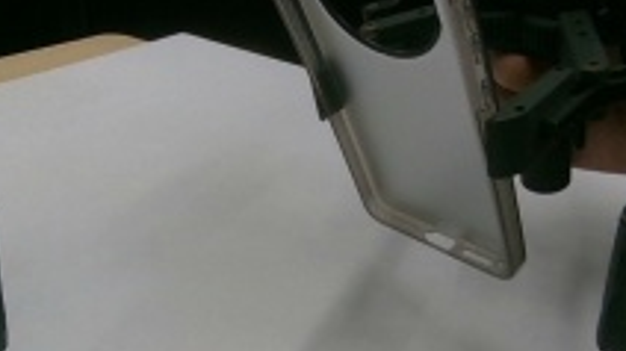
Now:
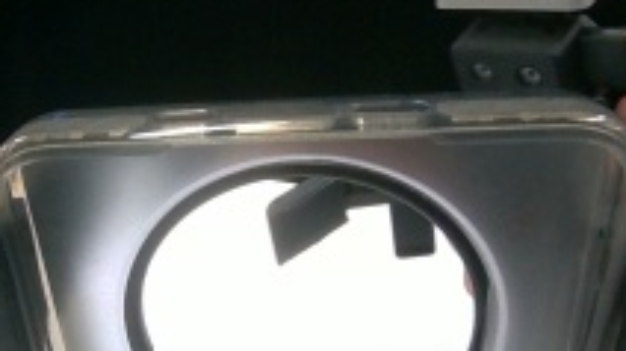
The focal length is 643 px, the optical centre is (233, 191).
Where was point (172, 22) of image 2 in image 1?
out of view
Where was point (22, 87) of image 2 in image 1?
out of view
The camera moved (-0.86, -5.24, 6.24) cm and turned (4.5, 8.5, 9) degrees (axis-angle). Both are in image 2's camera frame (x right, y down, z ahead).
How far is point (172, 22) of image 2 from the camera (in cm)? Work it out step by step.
Match in image 1: out of view, so can't triangulate
Estimated depth: about 138.8 cm
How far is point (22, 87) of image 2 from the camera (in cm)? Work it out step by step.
Match in image 1: out of view, so can't triangulate
Estimated depth: about 158.6 cm
